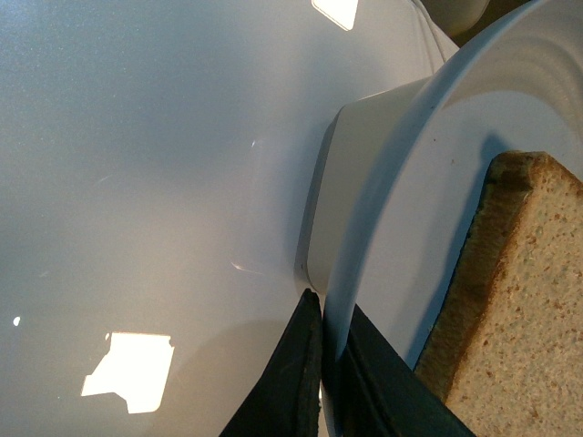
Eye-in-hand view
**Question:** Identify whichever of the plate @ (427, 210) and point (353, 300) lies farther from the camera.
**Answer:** plate @ (427, 210)

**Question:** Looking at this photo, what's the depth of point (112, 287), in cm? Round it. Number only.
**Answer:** 32

